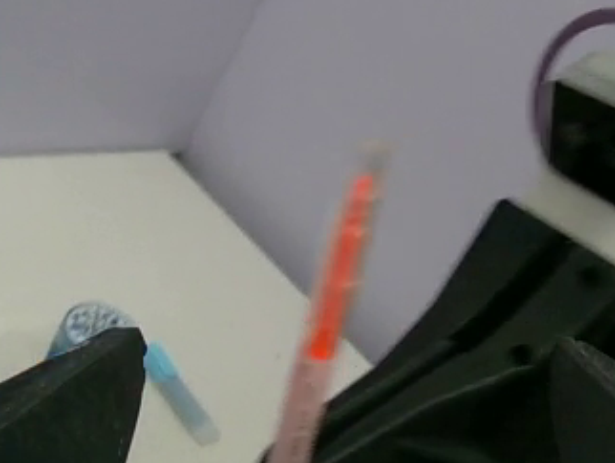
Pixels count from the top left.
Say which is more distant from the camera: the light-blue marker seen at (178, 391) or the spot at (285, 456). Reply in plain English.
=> The light-blue marker seen at (178, 391).
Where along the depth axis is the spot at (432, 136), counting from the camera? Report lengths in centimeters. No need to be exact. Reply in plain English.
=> That's 89 cm.
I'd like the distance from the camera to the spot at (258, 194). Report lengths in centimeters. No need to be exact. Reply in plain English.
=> About 105 cm.
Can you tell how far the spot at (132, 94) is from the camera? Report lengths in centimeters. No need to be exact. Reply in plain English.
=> 96 cm or so.
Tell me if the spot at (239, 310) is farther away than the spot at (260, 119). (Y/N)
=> N
